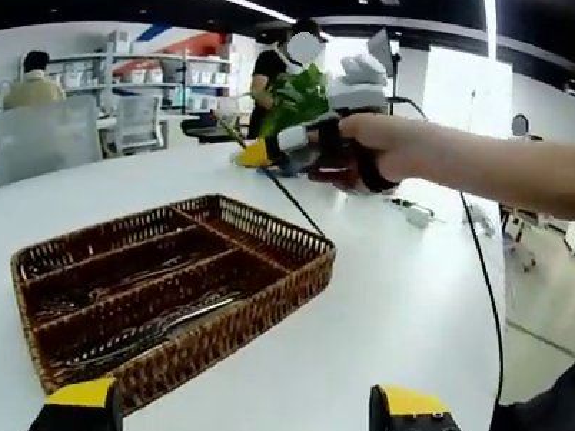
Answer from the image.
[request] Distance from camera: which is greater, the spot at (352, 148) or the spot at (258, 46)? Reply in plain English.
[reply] When the spot at (352, 148) and the spot at (258, 46) are compared by camera distance, the farther is the spot at (258, 46).
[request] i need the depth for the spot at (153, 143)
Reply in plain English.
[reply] By my estimate, the spot at (153, 143) is 2.596 meters from the camera.
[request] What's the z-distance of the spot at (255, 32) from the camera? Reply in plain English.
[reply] Along the camera's viewing axis, the spot at (255, 32) is 4.988 meters out.
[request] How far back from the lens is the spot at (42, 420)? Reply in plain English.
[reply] The distance from the camera to the spot at (42, 420) is 0.052 meters.
